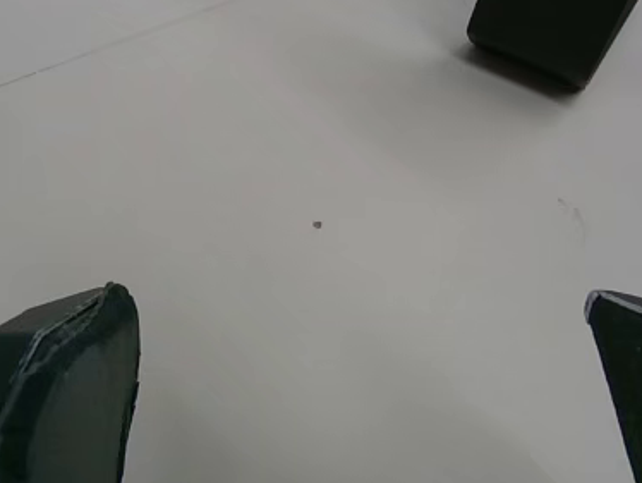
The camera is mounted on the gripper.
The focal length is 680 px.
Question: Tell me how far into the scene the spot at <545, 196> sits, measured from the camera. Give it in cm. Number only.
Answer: 23.7

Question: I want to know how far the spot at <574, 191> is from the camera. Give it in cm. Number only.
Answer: 24.1

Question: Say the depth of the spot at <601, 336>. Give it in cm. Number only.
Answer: 10.0

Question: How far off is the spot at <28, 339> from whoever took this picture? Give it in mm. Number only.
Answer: 69

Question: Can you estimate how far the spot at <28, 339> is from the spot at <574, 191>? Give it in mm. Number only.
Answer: 212

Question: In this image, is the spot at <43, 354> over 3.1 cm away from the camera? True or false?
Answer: true

